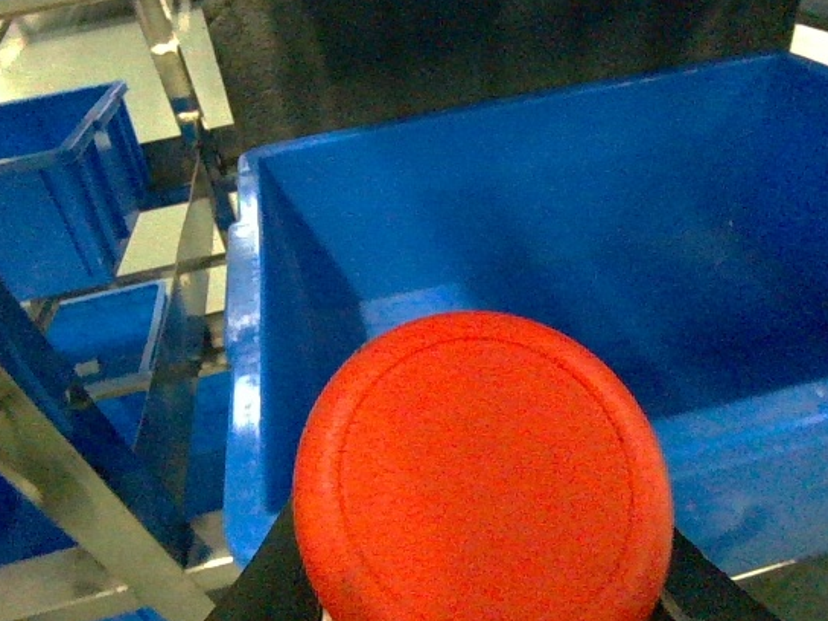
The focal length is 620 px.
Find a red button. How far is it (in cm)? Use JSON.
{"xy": [484, 468], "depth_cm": 6.5}
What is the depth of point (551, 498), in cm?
6.2
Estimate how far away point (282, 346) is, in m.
0.349
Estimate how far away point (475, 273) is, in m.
0.577
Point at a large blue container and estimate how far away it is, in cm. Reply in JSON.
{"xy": [247, 367], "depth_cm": 29.1}
